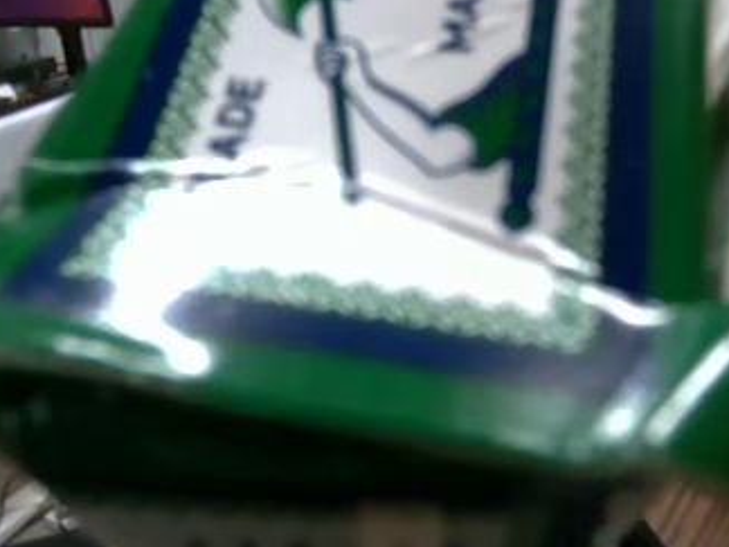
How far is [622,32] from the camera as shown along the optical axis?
65 millimetres

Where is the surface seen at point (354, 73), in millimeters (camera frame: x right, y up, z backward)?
(-1, 19, -67)

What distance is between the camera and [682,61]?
0.063 meters

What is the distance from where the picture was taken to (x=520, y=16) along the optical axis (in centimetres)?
6.8

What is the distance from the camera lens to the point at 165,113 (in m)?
0.067

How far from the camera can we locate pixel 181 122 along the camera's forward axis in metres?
0.067

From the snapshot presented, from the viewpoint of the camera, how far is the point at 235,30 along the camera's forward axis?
0.070m

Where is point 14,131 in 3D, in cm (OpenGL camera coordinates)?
(-20.9, 8.5, -44.4)

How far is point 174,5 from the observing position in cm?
7.2

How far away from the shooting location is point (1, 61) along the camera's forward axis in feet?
5.788

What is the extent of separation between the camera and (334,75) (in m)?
0.068

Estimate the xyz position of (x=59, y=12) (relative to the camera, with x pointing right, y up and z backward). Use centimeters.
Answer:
(-63.1, 54.4, -152.2)
